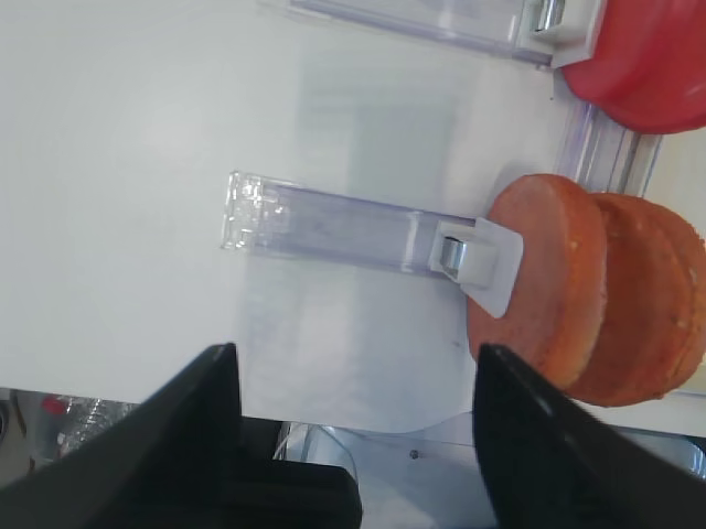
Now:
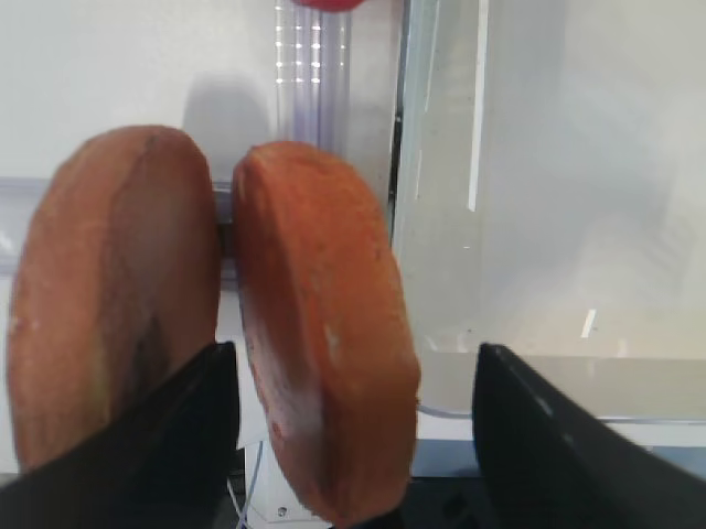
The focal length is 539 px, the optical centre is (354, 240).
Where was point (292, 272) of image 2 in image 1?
[656, 248]
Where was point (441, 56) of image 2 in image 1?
[644, 165]
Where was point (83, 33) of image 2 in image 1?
[458, 126]
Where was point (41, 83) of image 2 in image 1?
[425, 150]
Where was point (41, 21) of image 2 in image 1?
[438, 116]
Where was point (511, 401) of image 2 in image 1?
on the gripper
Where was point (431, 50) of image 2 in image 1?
[640, 160]
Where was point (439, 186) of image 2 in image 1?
hidden
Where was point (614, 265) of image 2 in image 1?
out of view
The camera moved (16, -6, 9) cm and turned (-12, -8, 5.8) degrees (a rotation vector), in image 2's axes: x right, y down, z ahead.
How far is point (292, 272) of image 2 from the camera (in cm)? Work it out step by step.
Same point in image 1: (656, 248)
Lens distortion: small
With the camera's turn undone = (656, 248) rotated by (12, 8, -5.8) degrees = (767, 90)
Parallax in x = 767 - 292 = 475 px
Pixels from centre = 767 - 354 = 413 px
Depth = (focal length × move right - pixels from centre × move ahead) / parallax = (539 × 16 - 413 × 9) / 475 = (8624 - 3717) / 475 = 4907 / 475 = 10.3 cm
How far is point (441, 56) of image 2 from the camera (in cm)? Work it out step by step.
Same point in image 1: (644, 165)
Lens distortion: small
With the camera's turn undone = (644, 165) rotated by (12, 8, -5.8) degrees = (756, -8)
Parallax in x = 756 - 441 = 315 px
Pixels from centre = 756 - 354 = 402 px
Depth = (focal length × move right - pixels from centre × move ahead) / parallax = (539 × 16 - 402 × 9) / 315 = (8624 - 3618) / 315 = 5006 / 315 = 15.9 cm
